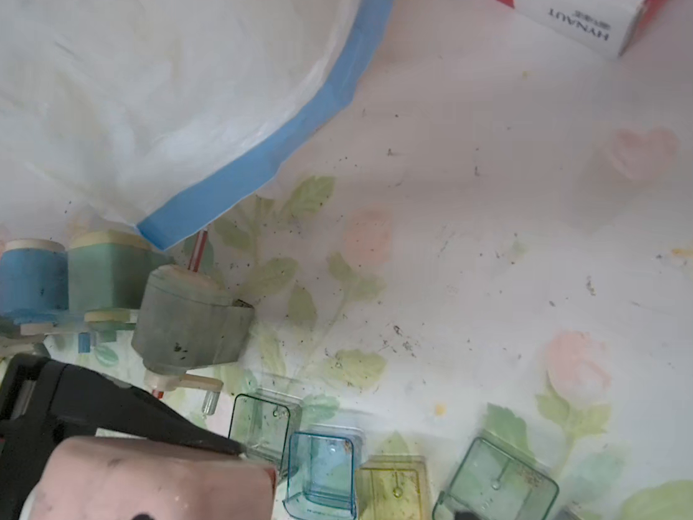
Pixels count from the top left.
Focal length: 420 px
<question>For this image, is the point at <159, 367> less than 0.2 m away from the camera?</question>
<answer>no</answer>
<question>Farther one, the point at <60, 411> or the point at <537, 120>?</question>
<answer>the point at <537, 120></answer>
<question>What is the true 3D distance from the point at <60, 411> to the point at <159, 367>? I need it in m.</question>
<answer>0.132 m</answer>
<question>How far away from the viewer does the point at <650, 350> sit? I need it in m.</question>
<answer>0.270 m</answer>
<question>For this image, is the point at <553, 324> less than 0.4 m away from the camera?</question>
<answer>yes</answer>
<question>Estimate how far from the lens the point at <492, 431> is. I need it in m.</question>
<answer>0.286 m</answer>
